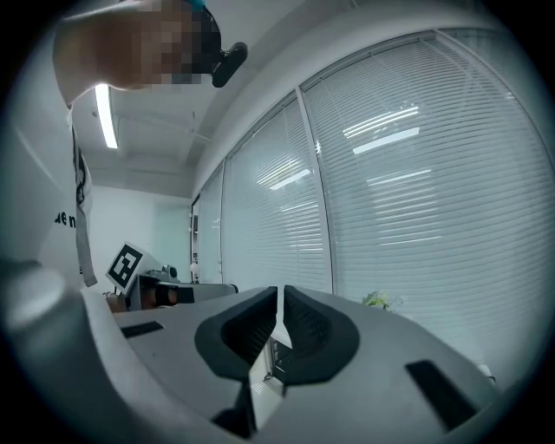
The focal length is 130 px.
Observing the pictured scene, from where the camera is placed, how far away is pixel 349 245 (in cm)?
45.1

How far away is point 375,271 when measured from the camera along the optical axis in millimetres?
374

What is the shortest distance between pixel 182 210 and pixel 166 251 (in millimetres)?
941

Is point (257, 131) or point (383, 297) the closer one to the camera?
point (383, 297)

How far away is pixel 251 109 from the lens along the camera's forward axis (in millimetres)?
1102

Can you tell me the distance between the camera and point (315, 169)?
22.77 inches

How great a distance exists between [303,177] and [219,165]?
4.497ft

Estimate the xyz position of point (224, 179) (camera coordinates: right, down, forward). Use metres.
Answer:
(-0.629, -0.464, 1.383)

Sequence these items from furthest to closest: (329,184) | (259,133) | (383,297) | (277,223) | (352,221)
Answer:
(259,133) → (277,223) → (329,184) → (352,221) → (383,297)

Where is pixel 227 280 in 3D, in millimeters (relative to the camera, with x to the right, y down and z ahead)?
(-484, 555, 1110)

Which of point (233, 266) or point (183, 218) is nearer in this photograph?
point (233, 266)

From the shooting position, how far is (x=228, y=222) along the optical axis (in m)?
1.18

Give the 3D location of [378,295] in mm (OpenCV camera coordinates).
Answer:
(240, 181, 248)

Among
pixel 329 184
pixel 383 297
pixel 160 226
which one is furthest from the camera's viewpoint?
pixel 160 226

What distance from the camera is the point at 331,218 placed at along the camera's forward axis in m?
0.51

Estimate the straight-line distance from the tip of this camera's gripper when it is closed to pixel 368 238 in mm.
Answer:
439

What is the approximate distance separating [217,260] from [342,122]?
1.55m

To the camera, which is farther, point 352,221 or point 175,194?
point 175,194

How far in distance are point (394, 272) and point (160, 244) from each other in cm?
339.4

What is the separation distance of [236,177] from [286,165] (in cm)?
64.2

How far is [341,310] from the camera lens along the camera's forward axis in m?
0.06

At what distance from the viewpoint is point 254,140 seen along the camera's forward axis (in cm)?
103.8

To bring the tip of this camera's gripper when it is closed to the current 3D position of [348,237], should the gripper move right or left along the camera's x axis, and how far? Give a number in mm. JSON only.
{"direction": "right", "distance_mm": 265}

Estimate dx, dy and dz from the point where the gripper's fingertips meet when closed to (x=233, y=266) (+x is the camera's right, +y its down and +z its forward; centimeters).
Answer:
(-38.2, 33.4, 93.4)

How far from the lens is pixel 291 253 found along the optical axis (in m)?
0.64

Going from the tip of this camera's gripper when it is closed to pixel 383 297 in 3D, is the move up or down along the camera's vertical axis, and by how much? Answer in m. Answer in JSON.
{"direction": "down", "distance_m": 0.132}

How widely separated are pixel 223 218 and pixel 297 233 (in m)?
0.94
